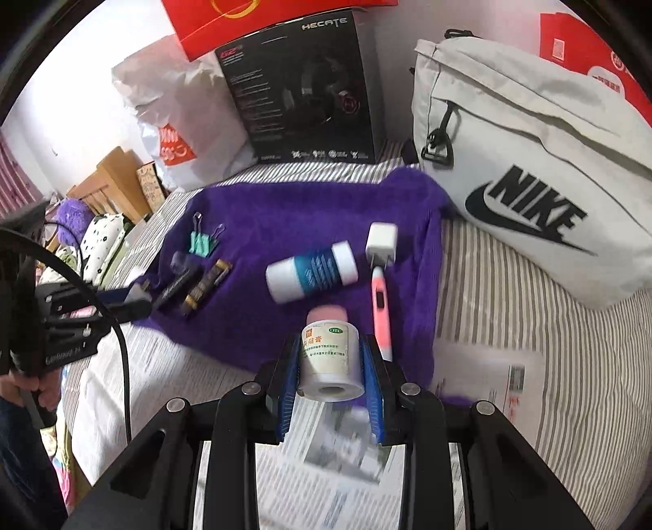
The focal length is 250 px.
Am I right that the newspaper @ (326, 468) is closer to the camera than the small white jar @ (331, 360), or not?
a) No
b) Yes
a
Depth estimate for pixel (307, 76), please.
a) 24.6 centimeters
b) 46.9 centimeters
a
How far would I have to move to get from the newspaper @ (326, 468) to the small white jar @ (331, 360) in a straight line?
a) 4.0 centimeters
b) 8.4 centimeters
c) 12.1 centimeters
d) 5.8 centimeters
c
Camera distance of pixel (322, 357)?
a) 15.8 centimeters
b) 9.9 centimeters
b
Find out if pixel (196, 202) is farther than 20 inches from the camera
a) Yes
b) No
b
